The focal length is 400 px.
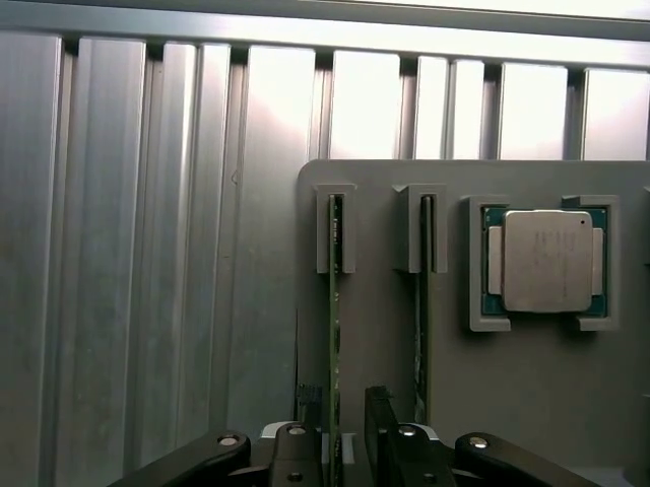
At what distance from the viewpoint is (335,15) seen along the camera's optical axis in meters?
0.187

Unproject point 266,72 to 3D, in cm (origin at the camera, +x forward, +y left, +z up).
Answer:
(18.6, 2.7, 8.2)

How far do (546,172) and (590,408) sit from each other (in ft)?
0.359

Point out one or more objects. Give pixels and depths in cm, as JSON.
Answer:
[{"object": "processor chip", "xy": [548, 261], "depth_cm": 16.5}, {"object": "slatted metal table", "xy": [152, 254], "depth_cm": 18.6}, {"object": "ram", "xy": [333, 304], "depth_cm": 16.1}, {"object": "grey holder plate", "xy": [508, 406], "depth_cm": 18.0}]

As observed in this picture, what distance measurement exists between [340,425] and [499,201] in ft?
0.394

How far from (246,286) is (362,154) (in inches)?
3.21

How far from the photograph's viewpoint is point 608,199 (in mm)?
169

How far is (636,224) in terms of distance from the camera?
0.593ft

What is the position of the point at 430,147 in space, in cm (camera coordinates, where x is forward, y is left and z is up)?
(18.7, -5.0, 4.7)

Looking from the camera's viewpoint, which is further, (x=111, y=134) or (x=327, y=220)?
(x=111, y=134)

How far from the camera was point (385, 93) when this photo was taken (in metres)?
0.187

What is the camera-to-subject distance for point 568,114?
0.190 m

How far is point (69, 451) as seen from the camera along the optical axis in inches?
7.27

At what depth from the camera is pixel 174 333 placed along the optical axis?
0.186 meters

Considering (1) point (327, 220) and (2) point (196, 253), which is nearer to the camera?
(1) point (327, 220)

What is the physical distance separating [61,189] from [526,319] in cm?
22.2

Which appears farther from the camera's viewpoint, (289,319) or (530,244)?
(289,319)

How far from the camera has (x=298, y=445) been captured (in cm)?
9.7
